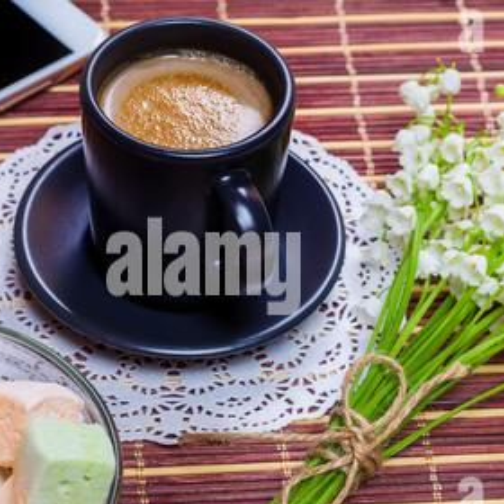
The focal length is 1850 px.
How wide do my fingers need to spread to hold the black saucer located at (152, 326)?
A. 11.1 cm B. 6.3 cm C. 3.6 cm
A
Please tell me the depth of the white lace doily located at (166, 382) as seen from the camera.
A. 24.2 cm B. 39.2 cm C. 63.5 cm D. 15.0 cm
C
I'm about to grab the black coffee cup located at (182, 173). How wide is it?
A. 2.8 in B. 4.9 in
A
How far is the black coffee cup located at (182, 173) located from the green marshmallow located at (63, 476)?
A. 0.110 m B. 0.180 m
A
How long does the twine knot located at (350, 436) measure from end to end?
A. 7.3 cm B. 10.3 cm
A
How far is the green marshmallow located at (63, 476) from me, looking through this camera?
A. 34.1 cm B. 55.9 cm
B
